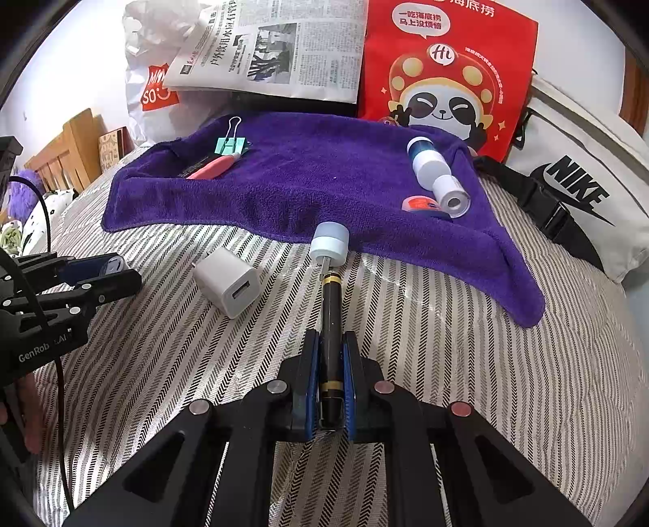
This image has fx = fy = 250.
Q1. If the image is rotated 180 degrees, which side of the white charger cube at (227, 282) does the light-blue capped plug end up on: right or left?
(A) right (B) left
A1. B

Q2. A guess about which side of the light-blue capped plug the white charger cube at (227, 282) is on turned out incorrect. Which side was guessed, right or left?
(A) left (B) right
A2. B

